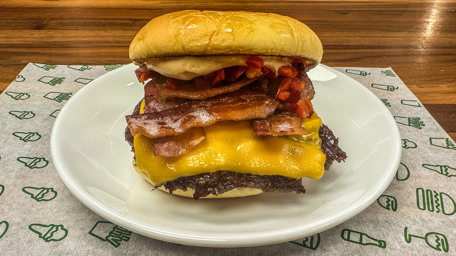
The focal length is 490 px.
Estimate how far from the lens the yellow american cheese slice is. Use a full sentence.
The depth at the yellow american cheese slice is 245 mm.
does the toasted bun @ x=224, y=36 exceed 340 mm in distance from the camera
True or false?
false
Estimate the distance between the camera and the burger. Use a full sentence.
Looking through the camera, the burger is about 253 mm away.
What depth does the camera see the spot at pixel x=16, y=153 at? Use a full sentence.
Seen from the camera, the spot at pixel x=16, y=153 lies at a depth of 293 mm.
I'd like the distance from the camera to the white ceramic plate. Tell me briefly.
The depth at the white ceramic plate is 246 mm.
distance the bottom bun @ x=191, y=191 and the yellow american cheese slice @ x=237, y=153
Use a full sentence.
Between the bottom bun @ x=191, y=191 and the yellow american cheese slice @ x=237, y=153, the distance is 32 mm.
